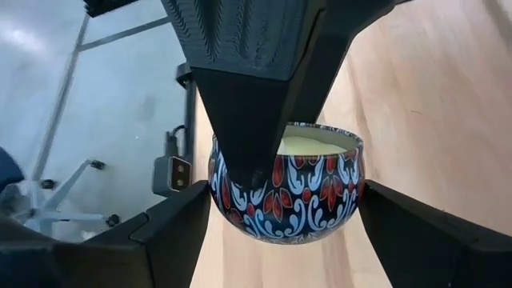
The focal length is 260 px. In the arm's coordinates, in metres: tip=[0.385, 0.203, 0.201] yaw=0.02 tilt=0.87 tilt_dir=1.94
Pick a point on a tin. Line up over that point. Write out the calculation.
Tin: pixel (311, 199)
Spot straight below the gripper: (282, 189)
Offset right in the picture ≈ 0.016 m
Offset up in the picture ≈ -0.010 m
Picture right, in the arm's axes = (cos(yaw), sin(yaw)) = (cos(0.02), sin(0.02)) = (1.000, 0.020)
Picture up, in the arm's axes = (-sin(yaw), cos(yaw)) = (-0.020, 1.000)
Move = offset right × picture right + offset up × picture up = 0.016 × (1.000, 0.020) + (-0.010) × (-0.020, 1.000) = (0.016, -0.010) m
Target = tip + move = (0.385, 0.203) + (0.016, -0.010) = (0.401, 0.193) m
Distance to move = √(0.016² + (-0.010)²) = 0.019 m
Lined up before the move (within 0.02 m)? 0.019 < 0.02, so yes
